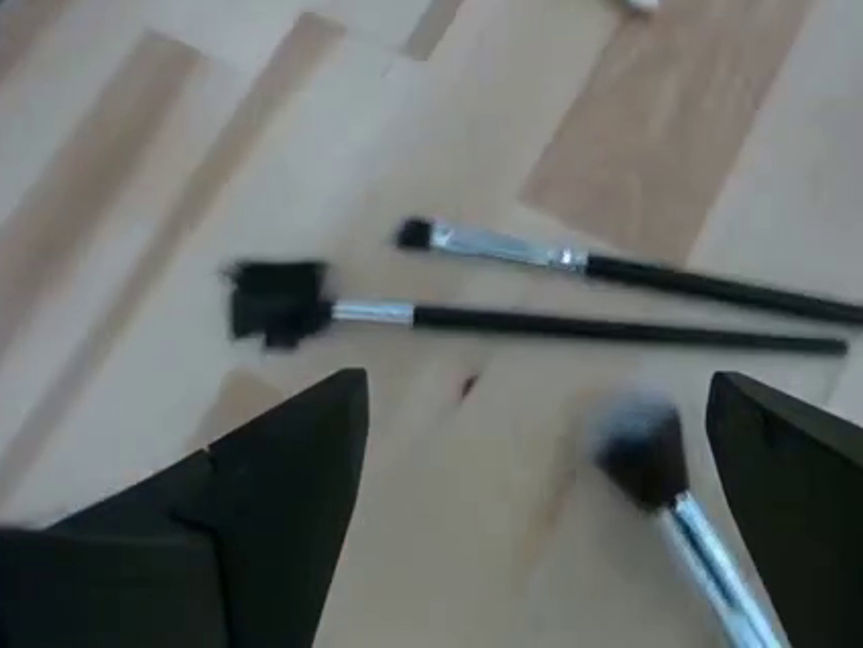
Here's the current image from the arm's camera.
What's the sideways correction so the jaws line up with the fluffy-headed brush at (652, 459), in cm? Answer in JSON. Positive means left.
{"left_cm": -3}

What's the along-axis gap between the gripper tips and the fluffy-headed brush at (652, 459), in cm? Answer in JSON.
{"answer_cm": 3}

